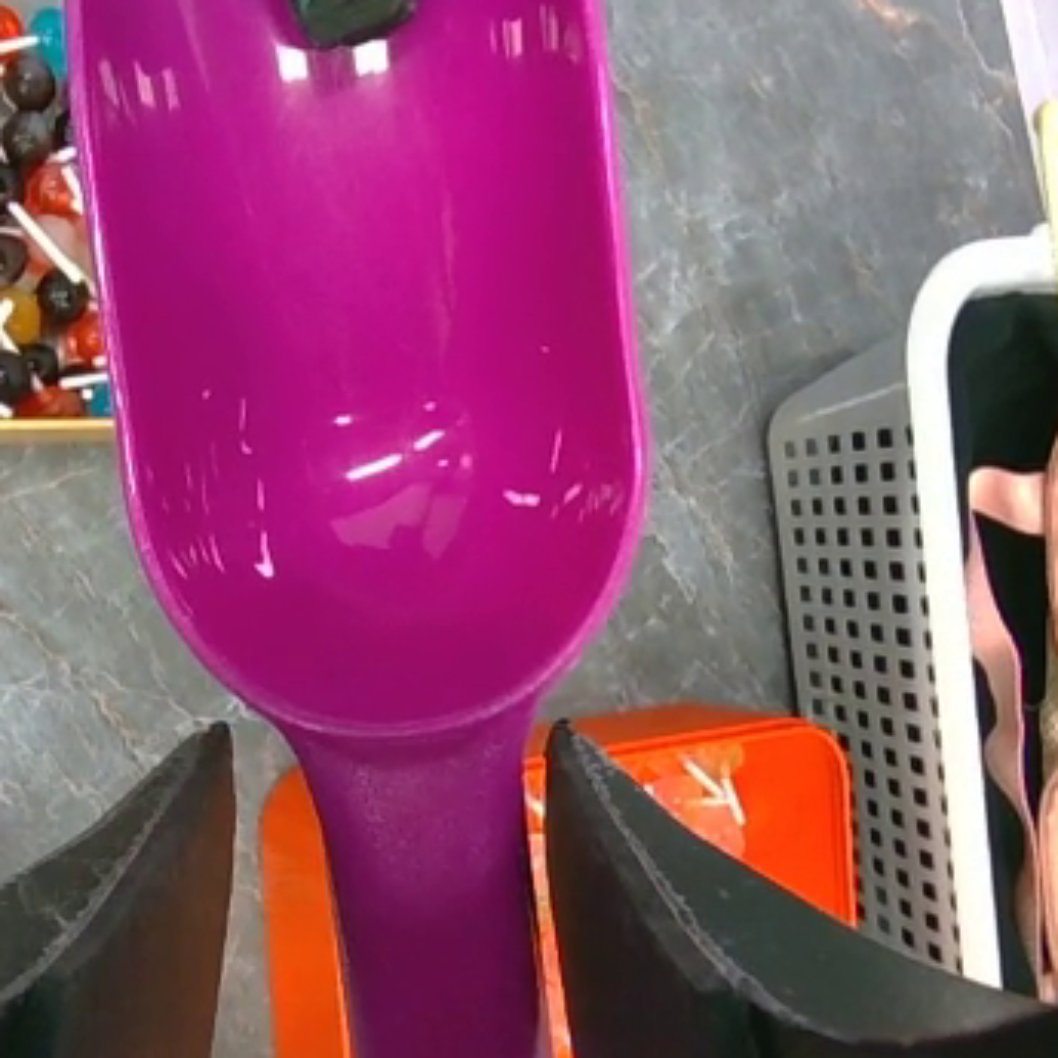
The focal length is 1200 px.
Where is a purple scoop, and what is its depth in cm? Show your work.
Position in the image: (351, 320)
Endpoints: (166, 611), (630, 564)
Span in pixels = sqrt((630 - 166)^2 + (611 - 564)^2) = 466 px
Real span ≈ 5.1 cm
Distance from the camera = focal length * real span / span in pixels = 1200 * 5.1 / 466 = 13.1 cm
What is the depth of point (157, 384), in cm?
13.5
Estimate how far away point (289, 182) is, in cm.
14.2
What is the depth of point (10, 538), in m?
0.325
